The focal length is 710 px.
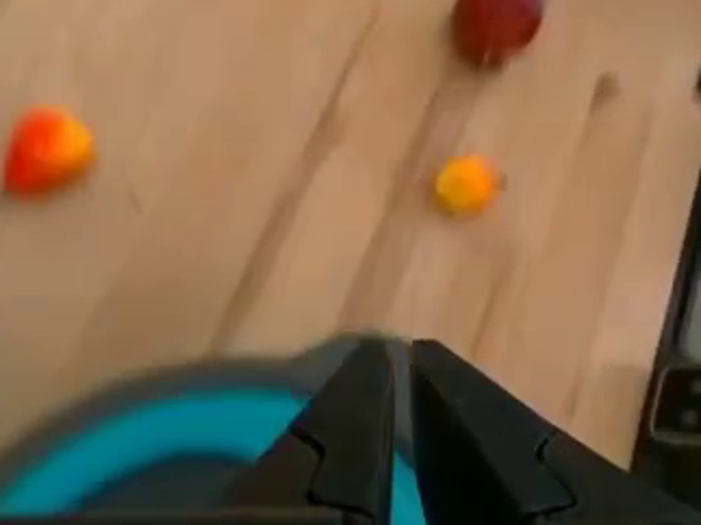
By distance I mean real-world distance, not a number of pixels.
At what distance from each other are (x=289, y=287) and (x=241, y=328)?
0.029m

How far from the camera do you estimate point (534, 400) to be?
362 millimetres

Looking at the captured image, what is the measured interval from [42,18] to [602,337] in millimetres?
319

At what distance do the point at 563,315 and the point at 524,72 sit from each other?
5.43 inches

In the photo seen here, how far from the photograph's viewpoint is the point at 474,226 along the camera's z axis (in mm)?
364

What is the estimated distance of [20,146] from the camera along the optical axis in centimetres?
25.6

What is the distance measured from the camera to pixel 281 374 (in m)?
0.306

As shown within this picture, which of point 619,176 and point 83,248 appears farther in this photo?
point 619,176

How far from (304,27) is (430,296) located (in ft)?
0.477

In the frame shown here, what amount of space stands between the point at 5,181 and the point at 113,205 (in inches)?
1.68

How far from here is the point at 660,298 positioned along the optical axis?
1.358 feet

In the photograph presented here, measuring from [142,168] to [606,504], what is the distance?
26.5cm

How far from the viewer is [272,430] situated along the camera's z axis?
27.4 centimetres

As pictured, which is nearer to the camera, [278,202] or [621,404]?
[278,202]

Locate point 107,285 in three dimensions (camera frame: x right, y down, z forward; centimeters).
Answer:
(-9.8, 0.9, 28.0)

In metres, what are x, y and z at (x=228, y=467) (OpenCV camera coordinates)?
(-0.047, 0.078, 0.270)

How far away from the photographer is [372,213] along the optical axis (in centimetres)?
33.9

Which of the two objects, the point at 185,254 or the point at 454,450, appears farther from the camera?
the point at 185,254

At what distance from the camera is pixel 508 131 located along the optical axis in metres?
0.385

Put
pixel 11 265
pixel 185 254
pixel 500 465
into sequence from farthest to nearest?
pixel 185 254 → pixel 11 265 → pixel 500 465

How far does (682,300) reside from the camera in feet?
1.380

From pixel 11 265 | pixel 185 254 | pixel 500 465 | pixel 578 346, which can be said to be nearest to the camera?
pixel 500 465

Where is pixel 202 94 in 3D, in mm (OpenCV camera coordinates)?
(-66, -76, 311)
